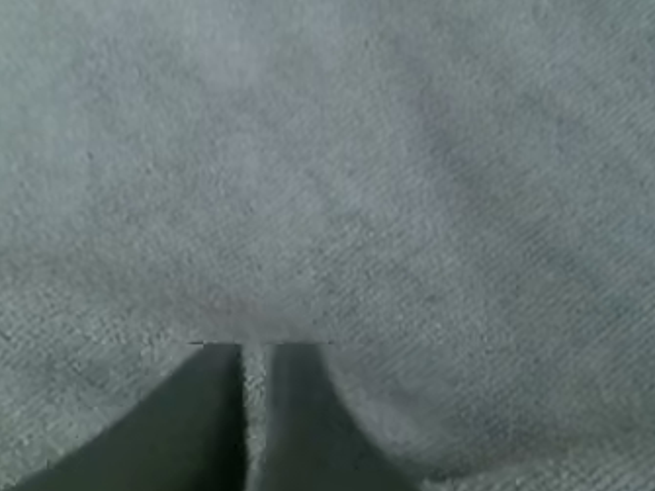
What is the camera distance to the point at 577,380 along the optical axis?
20.7cm

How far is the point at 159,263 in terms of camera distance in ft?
0.71

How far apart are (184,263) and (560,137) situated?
0.376 ft

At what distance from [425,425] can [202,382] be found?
0.382ft

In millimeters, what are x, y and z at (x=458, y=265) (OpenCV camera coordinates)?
(38, 5, 219)

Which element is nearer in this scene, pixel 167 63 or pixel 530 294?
pixel 530 294

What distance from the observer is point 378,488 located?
75 mm

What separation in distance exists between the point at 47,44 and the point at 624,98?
0.18m

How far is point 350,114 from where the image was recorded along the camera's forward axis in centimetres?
22.8

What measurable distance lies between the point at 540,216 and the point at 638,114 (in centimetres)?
4.5

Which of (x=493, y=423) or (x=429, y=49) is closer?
(x=493, y=423)

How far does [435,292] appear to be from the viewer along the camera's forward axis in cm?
21.7

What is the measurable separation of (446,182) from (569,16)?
6.6 centimetres

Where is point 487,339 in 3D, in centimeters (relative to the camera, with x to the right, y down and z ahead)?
(4.5, 2.6, 21.3)

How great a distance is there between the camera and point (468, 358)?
21.2 centimetres

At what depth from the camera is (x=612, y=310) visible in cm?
20.7

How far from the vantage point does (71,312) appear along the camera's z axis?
0.21 metres

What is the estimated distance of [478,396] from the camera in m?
0.21

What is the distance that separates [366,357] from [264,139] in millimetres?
70

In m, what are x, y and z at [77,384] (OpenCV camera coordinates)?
(-0.068, 0.037, 0.210)
